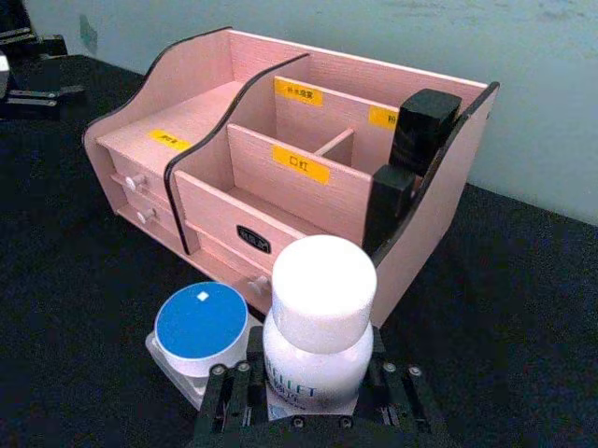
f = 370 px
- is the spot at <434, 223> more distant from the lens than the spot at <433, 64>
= no
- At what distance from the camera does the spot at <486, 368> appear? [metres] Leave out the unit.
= 0.246
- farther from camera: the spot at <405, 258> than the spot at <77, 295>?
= no
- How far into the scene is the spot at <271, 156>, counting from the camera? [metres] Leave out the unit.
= 0.276
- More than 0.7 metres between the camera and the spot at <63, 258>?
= no
